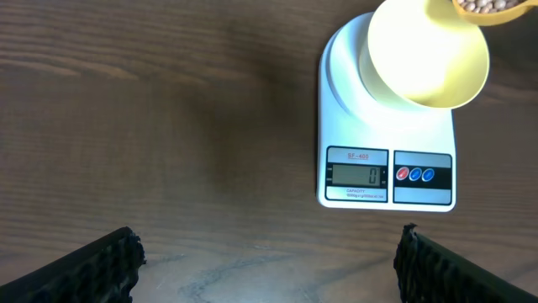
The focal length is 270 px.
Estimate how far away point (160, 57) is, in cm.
30.3
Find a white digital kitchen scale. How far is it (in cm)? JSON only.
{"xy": [387, 147], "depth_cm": 28.6}
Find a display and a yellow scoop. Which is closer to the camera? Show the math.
Display: at (350, 175), depth ≈ 27.9 cm
Yellow scoop: at (498, 18), depth ≈ 21.6 cm
Comparison: 21.6 < 27.9
Closer: yellow scoop
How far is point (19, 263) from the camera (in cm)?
24.6
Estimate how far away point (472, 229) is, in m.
0.301
